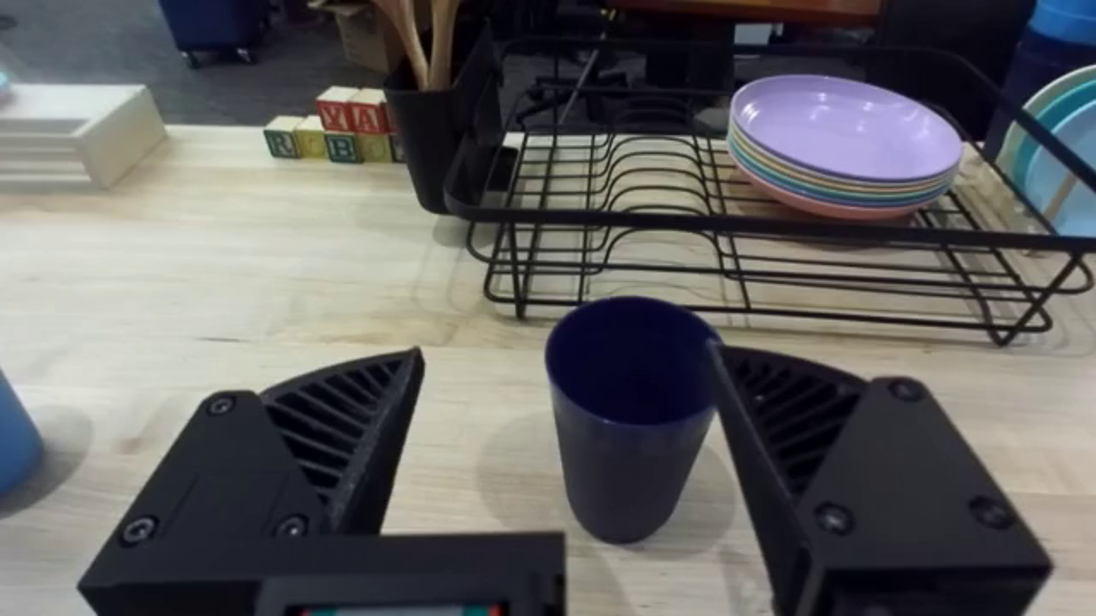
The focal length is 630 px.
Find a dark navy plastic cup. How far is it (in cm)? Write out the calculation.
Location: (634, 404)
Opposite edges: (619, 542), (635, 298)
Size in the image = √((635 - 619)² + (542 - 298)²) = 245 px
True size ≈ 11.7 cm
Depth = focal length × true size / size in the image = 630 × 11.7 / 245 = 30.1 cm
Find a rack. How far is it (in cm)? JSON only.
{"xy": [613, 197], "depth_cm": 54.6}
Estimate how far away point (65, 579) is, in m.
0.291
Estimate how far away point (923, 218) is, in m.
0.517
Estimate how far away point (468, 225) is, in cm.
51.6
